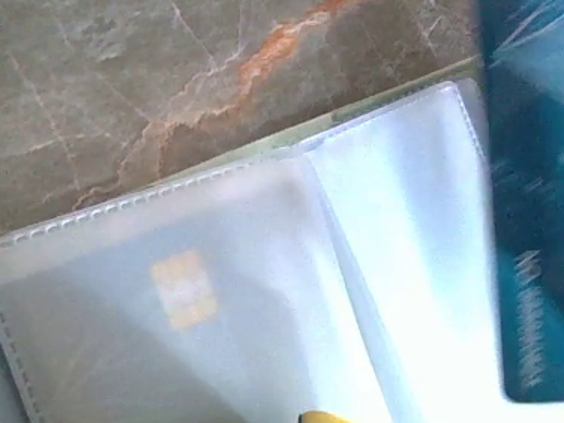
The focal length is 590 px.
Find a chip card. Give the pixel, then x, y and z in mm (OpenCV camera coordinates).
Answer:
(182, 290), at (-17, 13, 99)

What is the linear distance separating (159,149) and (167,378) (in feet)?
0.130

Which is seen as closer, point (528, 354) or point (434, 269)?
point (528, 354)

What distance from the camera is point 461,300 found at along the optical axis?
0.449ft

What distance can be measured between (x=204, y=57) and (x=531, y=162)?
0.064 metres

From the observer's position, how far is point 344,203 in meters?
0.122

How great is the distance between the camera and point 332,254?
118 millimetres

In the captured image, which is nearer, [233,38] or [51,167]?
[51,167]

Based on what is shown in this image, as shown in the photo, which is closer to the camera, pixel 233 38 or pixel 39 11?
pixel 39 11

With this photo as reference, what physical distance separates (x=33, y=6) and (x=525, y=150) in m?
0.088

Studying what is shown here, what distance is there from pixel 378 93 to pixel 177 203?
61 millimetres

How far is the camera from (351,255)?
0.396 ft

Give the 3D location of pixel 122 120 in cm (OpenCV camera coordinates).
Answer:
(-2.7, -1.6, 10.3)

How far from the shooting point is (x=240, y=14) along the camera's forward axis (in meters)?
0.121

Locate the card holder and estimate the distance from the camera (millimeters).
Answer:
(206, 320), 100 millimeters

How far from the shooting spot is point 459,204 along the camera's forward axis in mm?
142

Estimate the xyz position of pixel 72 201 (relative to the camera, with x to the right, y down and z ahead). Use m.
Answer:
(-0.034, -0.002, 0.096)

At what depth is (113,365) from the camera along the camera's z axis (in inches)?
3.59

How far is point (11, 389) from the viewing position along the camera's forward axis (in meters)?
0.084
